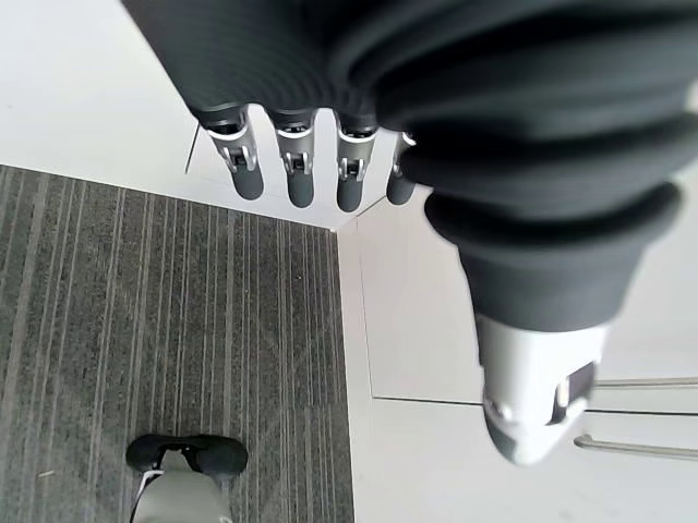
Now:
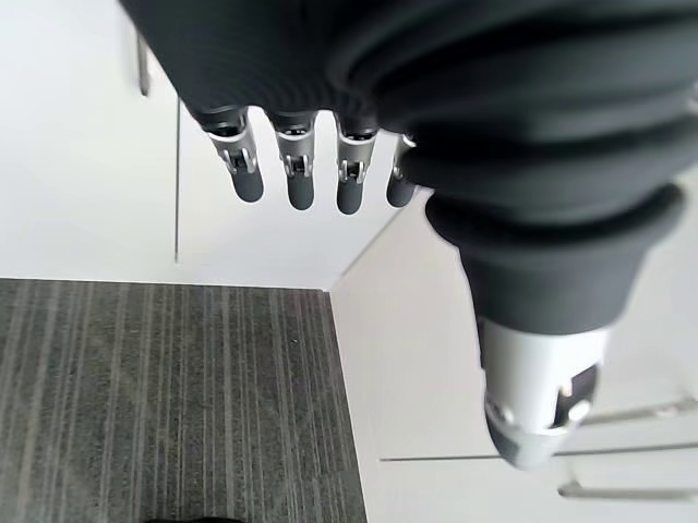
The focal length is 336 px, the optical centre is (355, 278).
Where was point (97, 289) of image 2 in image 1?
[91, 190]
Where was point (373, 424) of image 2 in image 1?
[369, 366]
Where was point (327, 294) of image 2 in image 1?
[334, 235]
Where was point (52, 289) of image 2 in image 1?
[39, 182]
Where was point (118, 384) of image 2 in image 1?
[114, 296]
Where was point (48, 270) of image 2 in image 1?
[34, 160]
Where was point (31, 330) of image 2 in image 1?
[15, 226]
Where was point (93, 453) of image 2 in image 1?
[87, 365]
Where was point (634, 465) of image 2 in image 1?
[654, 428]
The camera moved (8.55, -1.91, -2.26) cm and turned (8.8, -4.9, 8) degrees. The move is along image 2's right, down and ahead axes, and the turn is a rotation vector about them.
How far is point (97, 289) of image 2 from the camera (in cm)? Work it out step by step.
Same point in image 1: (91, 190)
Lens distortion: small
Without the rotation = (91, 190) rotated by (-8.8, 4.9, -8) degrees = (134, 279)
Shift in x = 134 - 97 = 37 px
Pixels from centre = 134 - 355 = -221 px
Depth = (focal length · move right - pixels from centre · move ahead) / shift = (336 · 8.55 - (-221) · (-2.26)) / 37 = (2872.8 - 499.46) / 37 = 2373.34 / 37 = 64.1 cm
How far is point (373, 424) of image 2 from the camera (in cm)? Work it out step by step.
Same point in image 1: (369, 366)
Lens distortion: small
Without the rotation = (369, 366) rotated by (-8.8, 4.9, -8) degrees = (416, 420)
Shift in x = 416 - 373 = 43 px
Pixels from centre = 416 - 355 = 61 px
Depth = (focal length · move right - pixels from centre · move ahead) / shift = (336 · 8.55 - 61 · (-2.26)) / 43 = (2872.8 - (-137.86)) / 43 = 3010.66 / 43 = 70.0 cm
